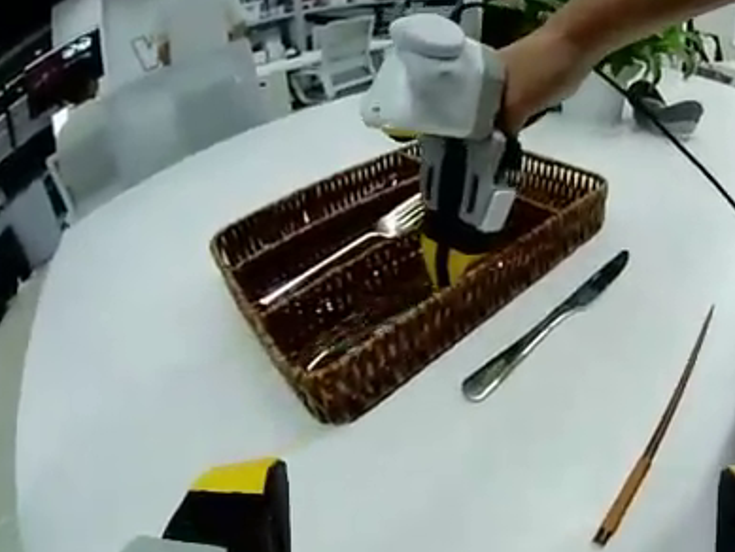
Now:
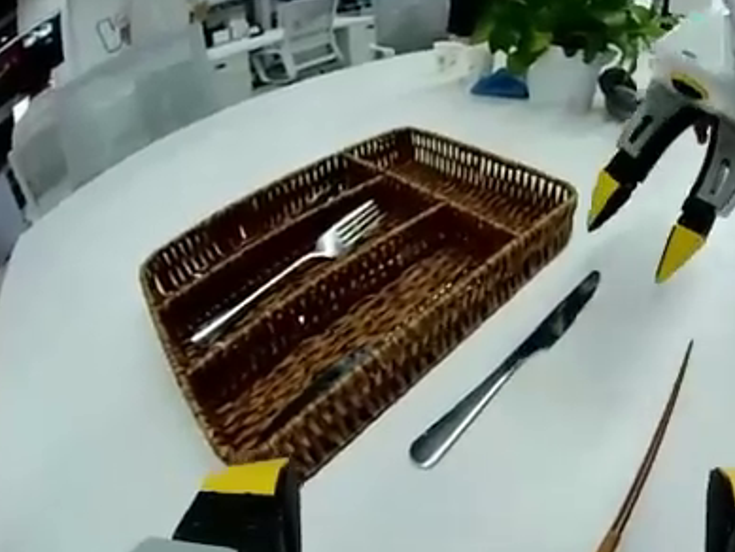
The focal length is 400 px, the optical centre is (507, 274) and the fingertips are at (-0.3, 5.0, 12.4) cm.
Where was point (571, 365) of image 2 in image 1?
[606, 321]
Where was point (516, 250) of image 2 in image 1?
[556, 225]
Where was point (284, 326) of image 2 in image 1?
[351, 283]
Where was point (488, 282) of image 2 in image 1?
[532, 250]
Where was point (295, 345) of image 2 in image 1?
[359, 303]
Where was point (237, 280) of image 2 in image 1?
[302, 253]
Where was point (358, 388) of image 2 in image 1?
[420, 326]
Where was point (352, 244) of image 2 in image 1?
[410, 226]
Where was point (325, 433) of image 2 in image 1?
[389, 366]
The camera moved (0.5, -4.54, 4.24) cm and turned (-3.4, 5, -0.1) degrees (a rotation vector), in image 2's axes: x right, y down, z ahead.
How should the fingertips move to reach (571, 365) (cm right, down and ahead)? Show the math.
Same point in image 1: (606, 321)
Lens distortion: small
Corrected for the turn = (606, 321) rotated by (3.4, -5, 0.1) degrees = (569, 297)
Parallax in y = 297 - 365 = -68 px
Pixels from centre = 297 - 274 = 23 px
Depth = (focal length · move down - pixels from centre · move ahead) / parallax = (400 · (-4.54) - 23 · 4.24) / (-68) = (-1816 - 97.52) / (-68) = -1913.52 / (-68) = 28.1 cm
Right of the camera = (x - centre x) · depth / focal length = (571 - 507) · 28.1 / 400 = 4.5 cm
Down from the camera = (y - centre y) · depth / focal length = (365 - 274) · 28.1 / 400 = 6.4 cm
Offset = (right, down, depth) - fingertips = (4.5, 6.4, 28.1) - (-0.3, 5.0, 12.4) = (4.8, 1.4, 15.7) cm
Between the fingers? no
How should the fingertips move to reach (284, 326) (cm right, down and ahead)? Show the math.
Same point in image 1: (351, 283)
Lens distortion: too large to triangulate
Depth by eye ≈ 24.0 cm
Right of the camera ≈ -15.2 cm
Down from the camera ≈ 3.5 cm
Offset = (right, down, depth) - fingertips = (-15.2, 3.5, 24.0) - (-0.3, 5.0, 12.4) = (-14.9, -1.5, 11.6) cm
Between the fingers? no
